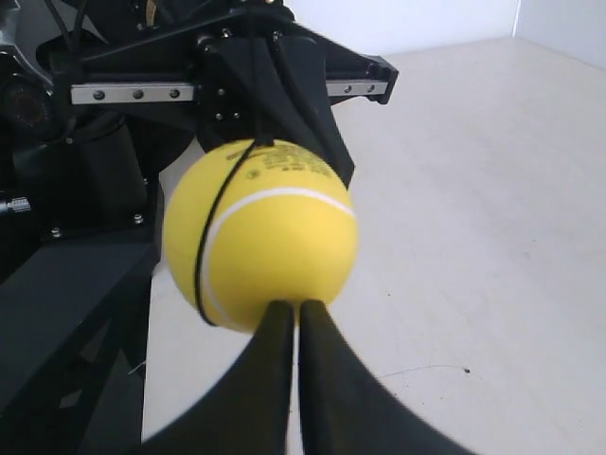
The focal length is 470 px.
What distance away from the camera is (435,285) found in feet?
1.175

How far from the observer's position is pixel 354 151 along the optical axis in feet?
1.822

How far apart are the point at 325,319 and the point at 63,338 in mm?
299

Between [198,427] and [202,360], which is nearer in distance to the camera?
[198,427]

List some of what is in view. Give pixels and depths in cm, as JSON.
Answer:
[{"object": "ball", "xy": [260, 238], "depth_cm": 11.5}]

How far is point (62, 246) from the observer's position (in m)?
0.389

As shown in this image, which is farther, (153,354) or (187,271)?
(153,354)

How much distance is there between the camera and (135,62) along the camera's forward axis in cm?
20.5

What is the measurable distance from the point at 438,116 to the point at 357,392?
595 mm

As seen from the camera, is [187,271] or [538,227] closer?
[187,271]

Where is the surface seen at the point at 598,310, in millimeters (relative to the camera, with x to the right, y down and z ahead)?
(207, 72, 328)

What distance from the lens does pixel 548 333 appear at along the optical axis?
0.314 m

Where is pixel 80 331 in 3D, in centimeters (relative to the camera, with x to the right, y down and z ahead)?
(-16.3, 9.2, 34.8)

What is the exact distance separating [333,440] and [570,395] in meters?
0.275

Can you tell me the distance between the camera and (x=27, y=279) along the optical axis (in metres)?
0.369

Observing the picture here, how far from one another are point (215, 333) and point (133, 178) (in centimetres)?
15.3

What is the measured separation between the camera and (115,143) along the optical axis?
0.371 metres

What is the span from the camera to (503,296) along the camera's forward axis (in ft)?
1.130
